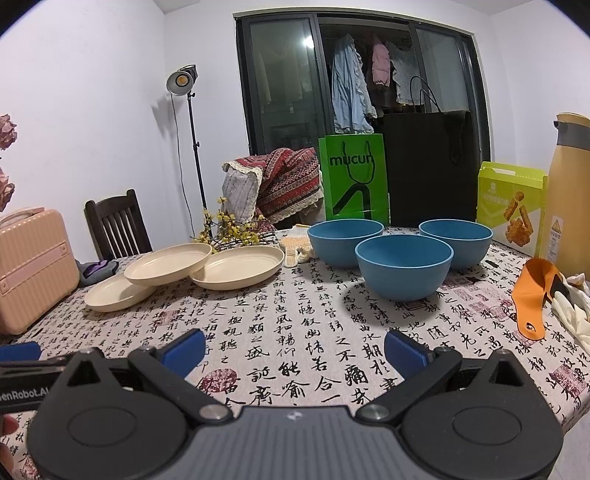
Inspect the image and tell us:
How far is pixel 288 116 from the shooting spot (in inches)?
80.76

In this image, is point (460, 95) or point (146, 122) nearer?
point (146, 122)

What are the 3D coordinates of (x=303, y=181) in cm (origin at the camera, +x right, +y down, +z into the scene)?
(3.6, -40.7, 128.3)

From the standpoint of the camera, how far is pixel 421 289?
34.6 cm

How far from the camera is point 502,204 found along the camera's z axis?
52.1cm

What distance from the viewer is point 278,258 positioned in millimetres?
592

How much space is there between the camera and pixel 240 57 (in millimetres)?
1757

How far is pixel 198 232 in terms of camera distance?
2033 mm

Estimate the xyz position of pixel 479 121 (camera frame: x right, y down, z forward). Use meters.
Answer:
(1.909, -1.507, 2.076)

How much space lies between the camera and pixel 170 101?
1.739 m

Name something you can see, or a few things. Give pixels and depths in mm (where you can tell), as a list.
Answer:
- orange scoop (531, 291)
- yellow-green box (510, 206): 494 mm
- tall yellow jug (568, 192)

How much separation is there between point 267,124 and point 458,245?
205.6cm

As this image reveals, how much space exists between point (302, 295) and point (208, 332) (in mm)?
166

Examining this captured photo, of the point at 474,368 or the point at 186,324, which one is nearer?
the point at 474,368

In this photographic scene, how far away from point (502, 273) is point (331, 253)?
343 mm

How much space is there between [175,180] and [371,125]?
2.213 metres

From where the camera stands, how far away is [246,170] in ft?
4.192

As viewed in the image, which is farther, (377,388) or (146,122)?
(146,122)
